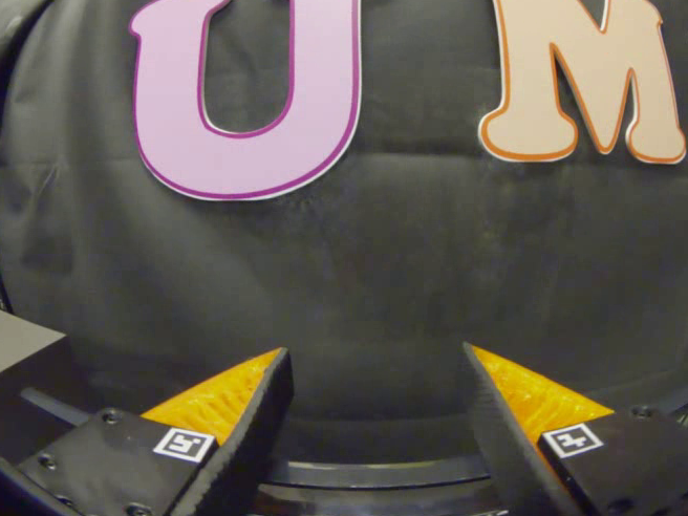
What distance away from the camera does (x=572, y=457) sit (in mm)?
58

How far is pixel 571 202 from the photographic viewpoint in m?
0.27

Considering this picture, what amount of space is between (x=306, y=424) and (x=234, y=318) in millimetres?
179

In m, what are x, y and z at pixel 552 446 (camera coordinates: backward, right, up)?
(-0.065, 0.052, -0.060)

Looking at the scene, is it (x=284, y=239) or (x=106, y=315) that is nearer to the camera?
(x=284, y=239)

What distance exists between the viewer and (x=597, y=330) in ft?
1.03

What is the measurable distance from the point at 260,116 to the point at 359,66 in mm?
100

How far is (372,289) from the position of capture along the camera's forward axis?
1.027ft

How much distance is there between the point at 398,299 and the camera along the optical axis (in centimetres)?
31.4

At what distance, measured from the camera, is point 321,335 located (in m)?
0.33

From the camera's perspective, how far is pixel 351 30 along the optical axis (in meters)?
0.24

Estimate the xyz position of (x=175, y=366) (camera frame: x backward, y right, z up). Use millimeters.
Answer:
(-370, -210, -157)

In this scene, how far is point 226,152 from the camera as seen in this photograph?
0.938 ft

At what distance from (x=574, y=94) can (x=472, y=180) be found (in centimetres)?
14.6

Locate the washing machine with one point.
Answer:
[373,506]

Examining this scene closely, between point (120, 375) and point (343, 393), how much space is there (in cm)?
32.6

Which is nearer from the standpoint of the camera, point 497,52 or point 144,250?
point 497,52
